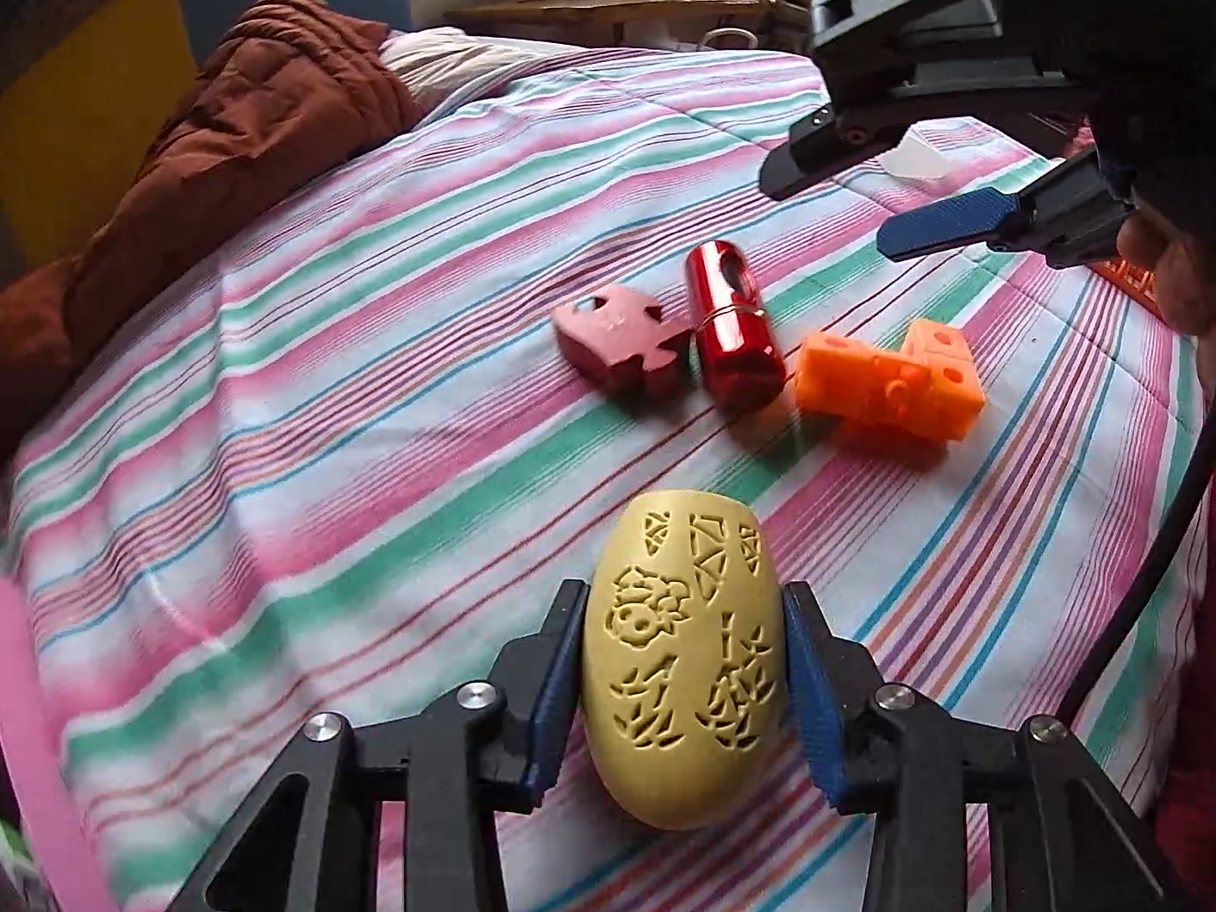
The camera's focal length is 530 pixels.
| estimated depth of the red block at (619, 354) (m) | 0.16 |
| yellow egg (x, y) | (683, 656) |
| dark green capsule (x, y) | Not in frame |
